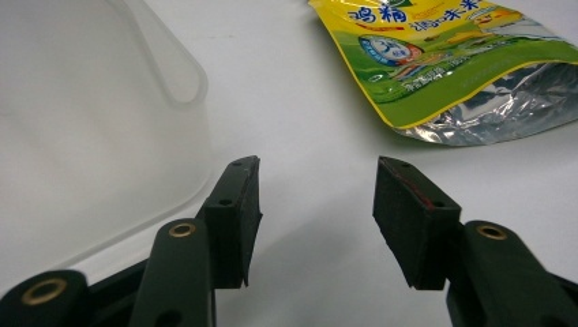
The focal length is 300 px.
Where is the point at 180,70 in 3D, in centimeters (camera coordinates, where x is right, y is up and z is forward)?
(-7.2, 6.2, 19.4)

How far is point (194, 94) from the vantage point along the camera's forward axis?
0.585ft

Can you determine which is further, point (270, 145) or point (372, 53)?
point (372, 53)

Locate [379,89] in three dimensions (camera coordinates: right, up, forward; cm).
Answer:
(4.8, 4.0, 15.7)

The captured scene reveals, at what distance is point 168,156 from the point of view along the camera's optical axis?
0.482 feet

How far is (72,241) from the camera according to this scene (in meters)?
0.117

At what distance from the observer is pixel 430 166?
0.146 m

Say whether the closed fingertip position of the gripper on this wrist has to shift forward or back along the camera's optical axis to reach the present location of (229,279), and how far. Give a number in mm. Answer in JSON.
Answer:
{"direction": "back", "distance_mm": 40}

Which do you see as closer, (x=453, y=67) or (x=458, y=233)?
(x=458, y=233)

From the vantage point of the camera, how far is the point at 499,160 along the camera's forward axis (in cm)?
14.9

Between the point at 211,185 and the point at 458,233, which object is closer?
the point at 458,233

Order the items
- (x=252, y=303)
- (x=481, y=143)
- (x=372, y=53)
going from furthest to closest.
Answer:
(x=372, y=53), (x=481, y=143), (x=252, y=303)

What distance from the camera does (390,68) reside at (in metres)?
0.174

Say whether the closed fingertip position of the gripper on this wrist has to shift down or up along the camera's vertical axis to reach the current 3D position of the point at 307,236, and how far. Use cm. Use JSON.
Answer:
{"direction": "down", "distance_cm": 2.2}

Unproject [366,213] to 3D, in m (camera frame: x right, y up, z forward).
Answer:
(0.033, -0.022, 0.129)

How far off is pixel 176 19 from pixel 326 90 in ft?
0.478

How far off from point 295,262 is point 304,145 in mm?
62

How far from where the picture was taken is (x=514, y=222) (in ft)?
0.417

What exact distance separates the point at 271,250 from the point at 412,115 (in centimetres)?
8.9

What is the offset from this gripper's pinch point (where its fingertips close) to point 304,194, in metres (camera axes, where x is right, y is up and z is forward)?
(-0.003, -0.006, 0.021)

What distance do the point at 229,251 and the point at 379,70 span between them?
0.467 ft

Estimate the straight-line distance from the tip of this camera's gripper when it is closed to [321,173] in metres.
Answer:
0.029

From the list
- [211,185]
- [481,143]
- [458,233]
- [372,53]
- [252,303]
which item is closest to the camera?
[458,233]

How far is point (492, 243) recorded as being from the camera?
6.2 centimetres

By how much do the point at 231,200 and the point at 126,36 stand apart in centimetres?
20.6

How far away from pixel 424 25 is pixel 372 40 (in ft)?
0.194

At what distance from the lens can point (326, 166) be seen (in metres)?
0.145
